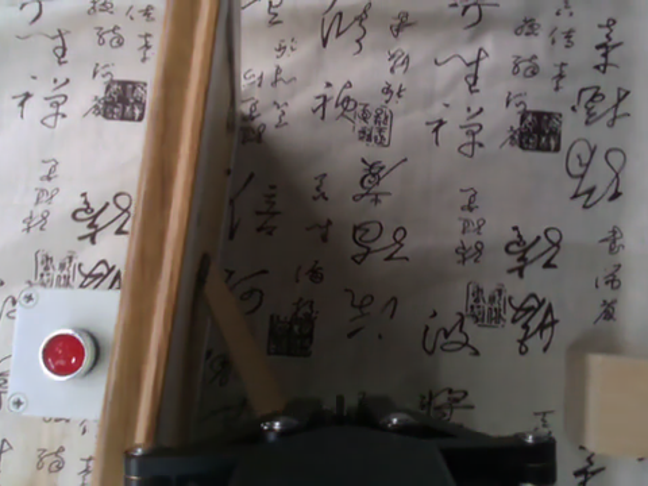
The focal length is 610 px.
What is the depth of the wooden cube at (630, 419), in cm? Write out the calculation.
Actual size ≈ 5.8 cm
Opposite edges: (629, 457), (634, 358)
Size in pixels = √((634 - 629)² + (457 - 358)²) = 99 px
Distance = focal length × actual size / size in pixels = 610 × 5.8 / 99 = 35.7 cm
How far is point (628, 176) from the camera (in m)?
0.441
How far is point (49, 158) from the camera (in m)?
0.443
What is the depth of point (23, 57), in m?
0.453
